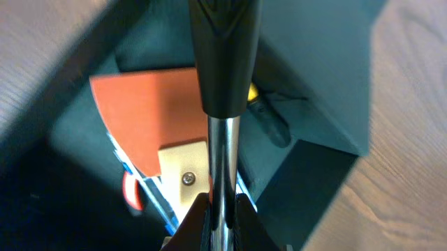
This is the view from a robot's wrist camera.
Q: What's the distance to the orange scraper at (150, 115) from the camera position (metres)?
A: 0.143 m.
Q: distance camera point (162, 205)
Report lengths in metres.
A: 0.173 m.
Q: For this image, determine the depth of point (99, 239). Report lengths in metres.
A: 0.186 m.
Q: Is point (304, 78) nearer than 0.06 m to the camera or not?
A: Nope.
